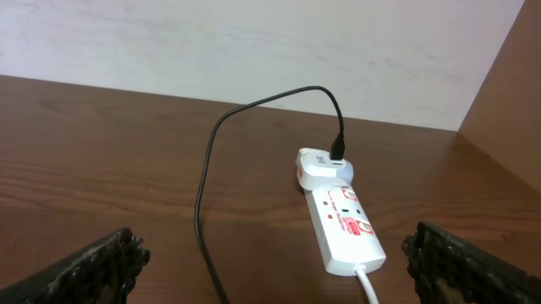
Input: In order to align with the white adapter at x=321, y=165, should the arm translate left or right?
Output: Right.
Input: If we only count the gripper's forward direction, how far is the socket at x=342, y=223 from the fingertips?
Output: About 17.7 cm.
Input: Estimate how much forward motion is left before the fingertips draw even with the white adapter at x=321, y=165.
Output: About 24.2 cm.
